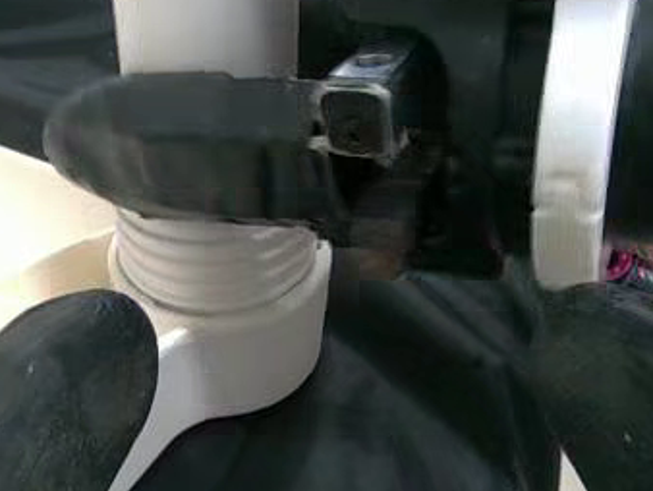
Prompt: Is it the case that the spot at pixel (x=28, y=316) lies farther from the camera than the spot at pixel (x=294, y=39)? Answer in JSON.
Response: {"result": false}

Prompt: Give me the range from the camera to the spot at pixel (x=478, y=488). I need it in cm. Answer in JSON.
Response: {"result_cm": 18}

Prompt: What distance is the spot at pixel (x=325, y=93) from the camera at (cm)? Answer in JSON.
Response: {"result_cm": 11}

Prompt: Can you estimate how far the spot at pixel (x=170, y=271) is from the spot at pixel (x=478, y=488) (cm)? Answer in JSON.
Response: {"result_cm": 9}

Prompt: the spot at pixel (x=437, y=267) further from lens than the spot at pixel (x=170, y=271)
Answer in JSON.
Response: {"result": false}

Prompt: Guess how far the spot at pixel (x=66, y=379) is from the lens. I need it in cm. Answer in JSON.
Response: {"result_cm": 7}

